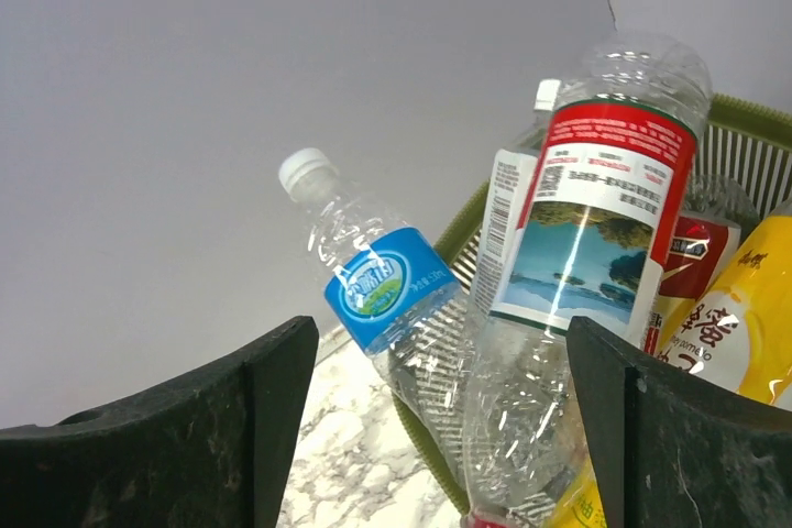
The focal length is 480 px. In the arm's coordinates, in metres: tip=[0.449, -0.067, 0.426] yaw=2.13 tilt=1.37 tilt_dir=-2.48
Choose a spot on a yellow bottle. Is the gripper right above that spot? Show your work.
Yellow bottle: at (773, 336)
Spot straight below the gripper: (498, 360)
Gap right in the image ≈ 0.095 m
Gap up in the image ≈ 0.001 m
Image right, in the arm's axes = (cos(yaw), sin(yaw)) = (cos(2.13), sin(2.13)) = (-0.531, 0.848)
Image up, in the arm's axes = (-sin(yaw), cos(yaw)) = (-0.848, -0.531)
Move = gap right × image right + gap up × image up = 0.095 × (-0.531, 0.848) + 0.001 × (-0.848, -0.531) = (-0.051, 0.080) m
Goal = tip + move = (0.449, -0.067) + (-0.051, 0.080) = (0.398, 0.013) m
Distance to move = √((-0.051)² + 0.080²) = 0.095 m
Lined up (within 0.02 m)? 0.095 ≥ 0.02, so no
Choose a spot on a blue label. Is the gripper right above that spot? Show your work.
Blue label: at (397, 270)
Spot straight below the gripper: (498, 360)
Gap right in the image ≈ -0.057 m
Gap up in the image ≈ 0.057 m
Image right, in the arm's axes = (cos(yaw), sin(yaw)) = (cos(2.13), sin(2.13)) = (-0.531, 0.848)
Image up, in the arm's axes = (-sin(yaw), cos(yaw)) = (-0.848, -0.531)
Move = gap right × image right + gap up × image up = -0.057 × (-0.531, 0.848) + 0.057 × (-0.848, -0.531) = (-0.018, -0.079) m
Goal = tip + move = (0.449, -0.067) + (-0.018, -0.079) = (0.431, -0.146) m
Distance to move = √((-0.018)² + (-0.079)²) = 0.081 m
Lined up (within 0.02 m)? 0.081 ≥ 0.02, so no
